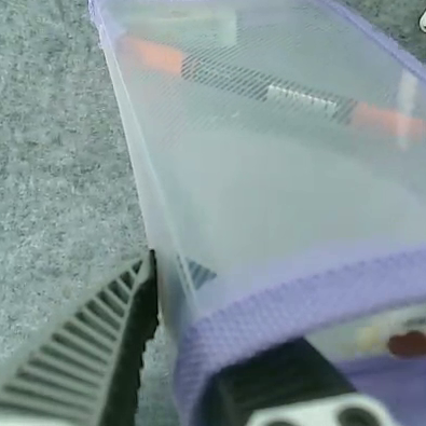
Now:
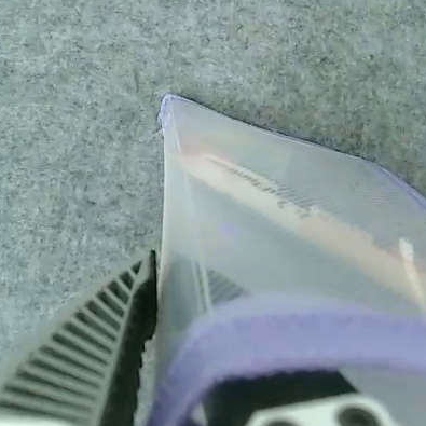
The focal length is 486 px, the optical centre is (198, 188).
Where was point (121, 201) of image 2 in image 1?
[63, 138]
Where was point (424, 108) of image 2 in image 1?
out of view
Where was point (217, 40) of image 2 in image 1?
out of view
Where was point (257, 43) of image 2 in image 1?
out of view
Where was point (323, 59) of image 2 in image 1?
out of view
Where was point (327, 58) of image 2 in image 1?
out of view
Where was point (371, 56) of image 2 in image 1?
out of view
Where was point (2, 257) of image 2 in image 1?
out of view
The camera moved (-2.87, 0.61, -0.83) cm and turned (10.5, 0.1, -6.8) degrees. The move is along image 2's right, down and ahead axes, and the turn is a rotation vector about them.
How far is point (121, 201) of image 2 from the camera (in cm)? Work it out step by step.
Match in image 1: (63, 138)
Lens distortion: small
Corrected for the turn = (63, 138) rotated by (-10.5, -0.1, 6.8) degrees = (64, 211)
Parallax in x = 64 − 121 = -57 px
Pixels from centre = 64 − 198 = -134 px
Depth = (focal length × move right − pixels from centre × move ahead) ÷ parallax = (486 × (-2.87) − (-134) × (-0.83)) ÷ (-57) = (-1394.82 − 111.22) ÷ (-57) = -1506.04 ÷ (-57) = 26.4 cm
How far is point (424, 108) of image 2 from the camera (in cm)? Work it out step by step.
Match in image 1: out of view, so can't triangulate
Estimated depth ≈ 29.4 cm
